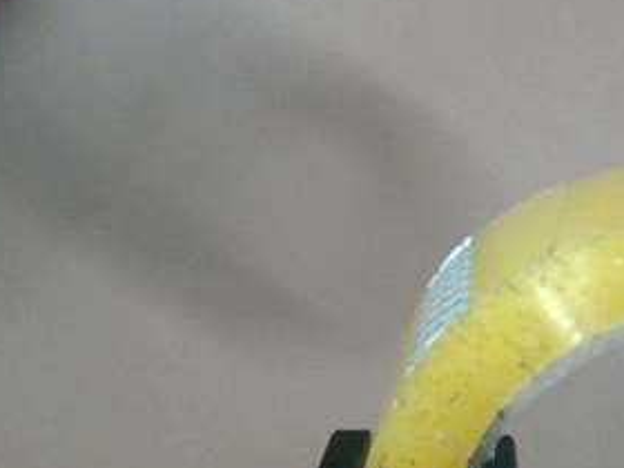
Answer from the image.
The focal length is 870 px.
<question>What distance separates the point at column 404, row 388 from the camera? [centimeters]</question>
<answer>13.7 cm</answer>
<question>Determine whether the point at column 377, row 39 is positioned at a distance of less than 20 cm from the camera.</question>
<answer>no</answer>
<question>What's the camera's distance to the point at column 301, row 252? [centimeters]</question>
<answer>37.5 cm</answer>
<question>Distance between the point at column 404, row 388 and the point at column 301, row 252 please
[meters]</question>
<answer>0.240 m</answer>
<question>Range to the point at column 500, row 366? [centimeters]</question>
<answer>13.2 cm</answer>
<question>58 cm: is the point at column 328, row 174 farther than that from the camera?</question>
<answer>no</answer>
